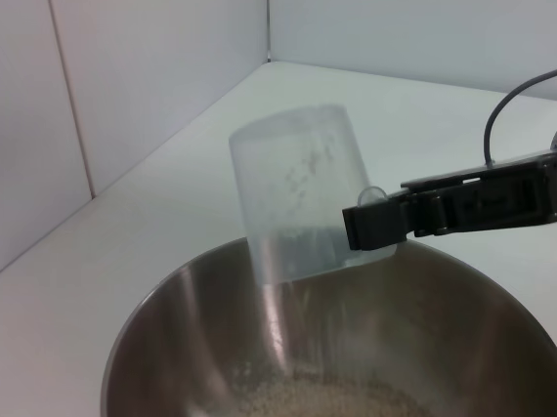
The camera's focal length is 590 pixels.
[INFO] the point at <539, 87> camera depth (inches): 29.3
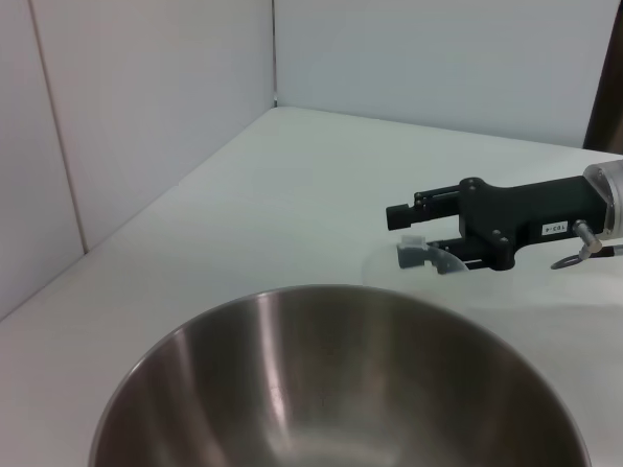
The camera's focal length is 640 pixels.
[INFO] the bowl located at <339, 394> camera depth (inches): 15.4
